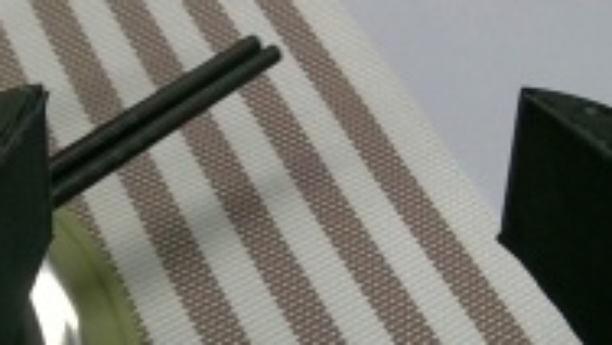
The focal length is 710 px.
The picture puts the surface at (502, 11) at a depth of 25.3 centimetres.
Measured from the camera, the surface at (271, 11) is 23.4 centimetres away.
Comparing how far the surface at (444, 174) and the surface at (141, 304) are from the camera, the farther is the surface at (444, 174).
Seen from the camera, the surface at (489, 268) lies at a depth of 21.3 centimetres.
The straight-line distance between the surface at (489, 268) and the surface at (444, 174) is 3.0 centimetres.
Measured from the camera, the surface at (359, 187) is 21.5 centimetres away.
